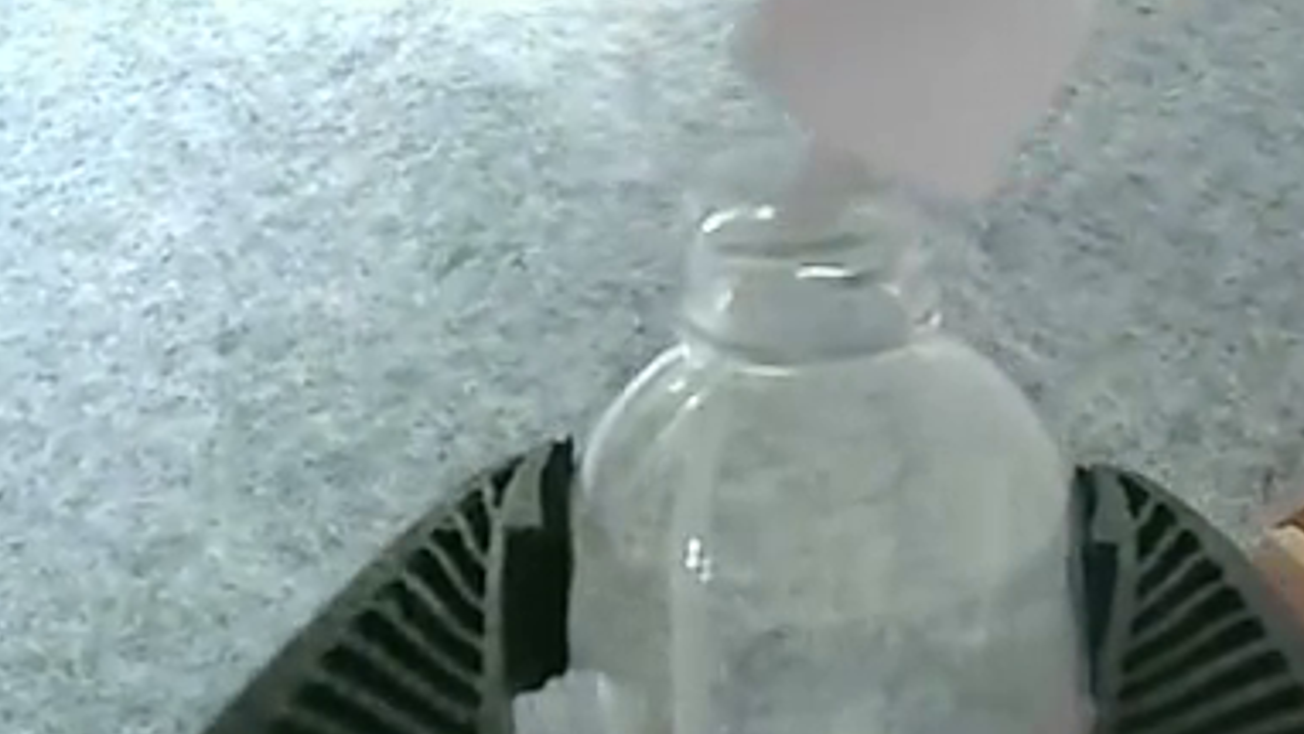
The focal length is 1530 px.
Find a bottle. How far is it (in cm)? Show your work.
Location: (824, 619)
Opposite edges: (575, 575), (1070, 575)
Span in pixels = 1070 - 575 = 495 px
Physical span: about 4.2 cm
Distance from the camera = focal length * physical span / span in pixels = 1530 * 4.2 / 495 = 13.0 cm
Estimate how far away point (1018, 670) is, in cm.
13.1
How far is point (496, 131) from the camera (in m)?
0.371
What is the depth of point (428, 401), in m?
0.305
